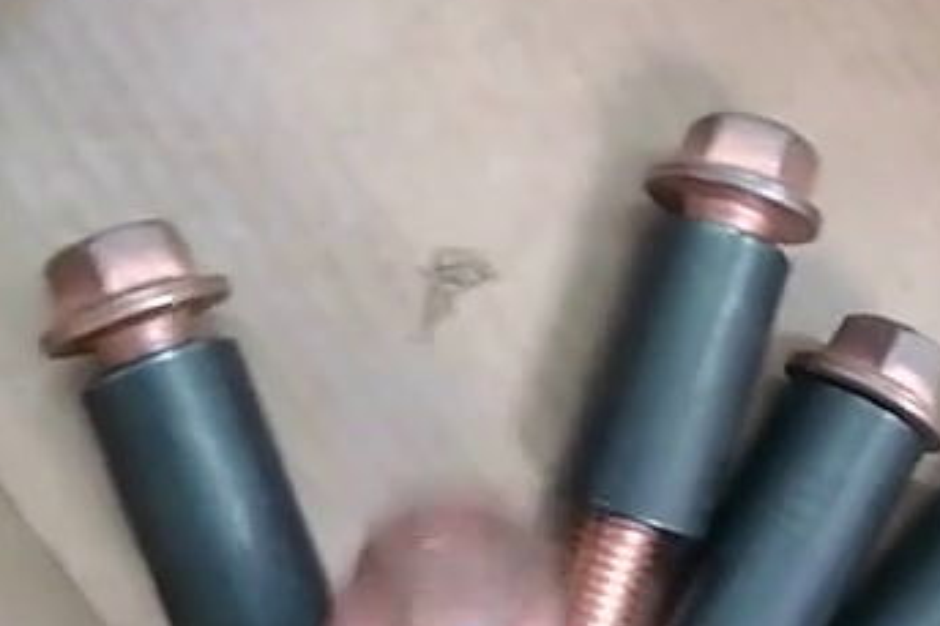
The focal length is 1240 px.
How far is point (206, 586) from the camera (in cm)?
13.7
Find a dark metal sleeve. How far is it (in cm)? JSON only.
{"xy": [206, 493], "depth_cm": 13.6}
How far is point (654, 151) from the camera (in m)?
0.160
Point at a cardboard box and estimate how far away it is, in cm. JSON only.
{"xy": [345, 61], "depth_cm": 15.4}
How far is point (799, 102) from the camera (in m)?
0.163
